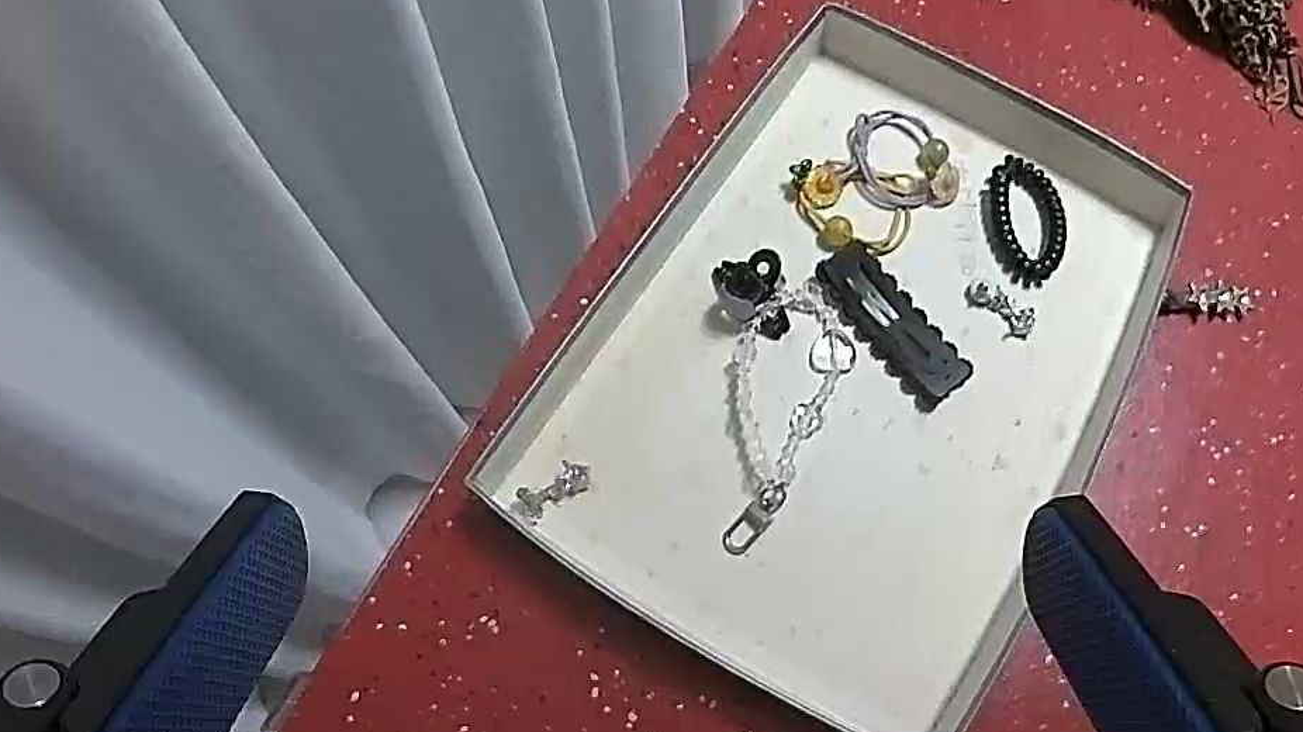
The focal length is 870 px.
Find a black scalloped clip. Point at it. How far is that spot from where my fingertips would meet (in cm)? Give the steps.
Where the fingertips would meet: pixel (660, 474), depth ~ 13.1 cm
Black scalloped clip: pixel (892, 328), depth ~ 36.5 cm
Forward = object depth - fingertip depth = 36.5 - 13.1 = 23.4 cm
Right of the fingertips ~ 10.0 cm
Down from the fingertips ~ 0.0 cm
Distance = sqrt(forward**2 + right**2 + down**2) = sqrt(23.4**2 + 10.0**2 + 0.0**2) = 25.4 cm
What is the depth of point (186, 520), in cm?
41.2
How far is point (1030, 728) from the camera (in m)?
0.29
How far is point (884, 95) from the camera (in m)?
0.43
